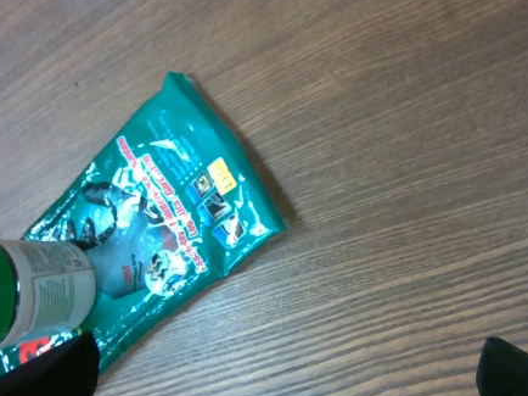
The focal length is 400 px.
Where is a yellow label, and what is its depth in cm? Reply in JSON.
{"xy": [220, 173], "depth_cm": 24.4}
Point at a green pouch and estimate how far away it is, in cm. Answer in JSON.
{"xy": [166, 211], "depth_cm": 25.8}
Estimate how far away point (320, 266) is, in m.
0.24
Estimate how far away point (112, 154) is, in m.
0.28
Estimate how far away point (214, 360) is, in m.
0.26
